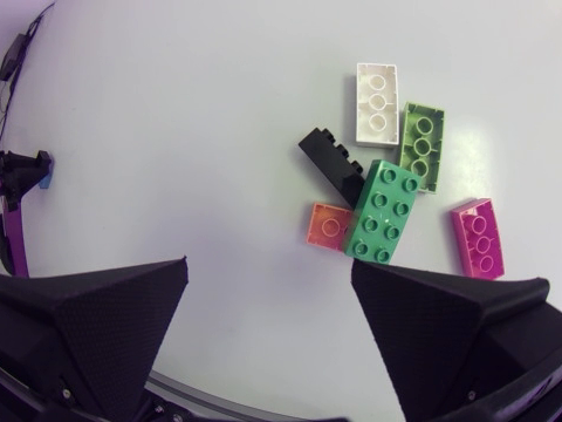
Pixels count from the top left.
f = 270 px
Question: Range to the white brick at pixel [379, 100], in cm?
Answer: 17.4 cm.

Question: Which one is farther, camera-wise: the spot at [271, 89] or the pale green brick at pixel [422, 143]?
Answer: The more distant is the spot at [271, 89].

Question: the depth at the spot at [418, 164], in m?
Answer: Its depth is about 0.174 m.

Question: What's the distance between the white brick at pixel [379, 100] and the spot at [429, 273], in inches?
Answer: My estimate is 5.7 in.

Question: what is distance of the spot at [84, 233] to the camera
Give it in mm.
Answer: Close to 318 mm.

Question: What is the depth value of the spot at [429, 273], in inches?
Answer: It's 2.9 in away.

